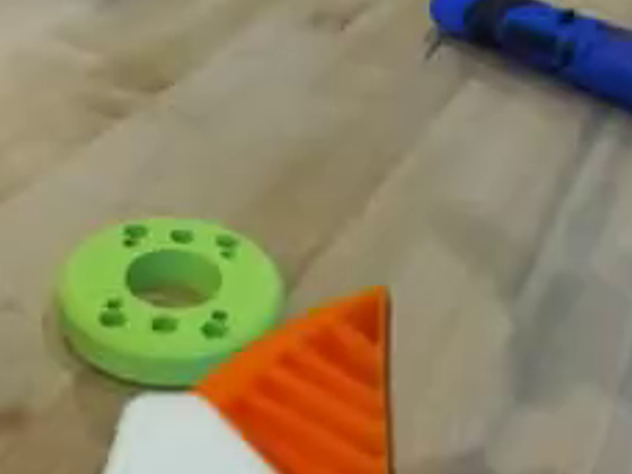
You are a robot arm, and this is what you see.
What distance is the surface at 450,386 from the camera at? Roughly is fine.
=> 41 cm.
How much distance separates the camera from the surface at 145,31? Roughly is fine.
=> 62 cm.
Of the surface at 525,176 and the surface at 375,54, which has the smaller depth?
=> The surface at 525,176.
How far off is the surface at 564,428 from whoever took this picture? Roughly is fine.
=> 39 cm.
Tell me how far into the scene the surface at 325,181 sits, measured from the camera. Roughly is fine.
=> 52 cm.
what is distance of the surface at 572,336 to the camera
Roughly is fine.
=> 44 cm.
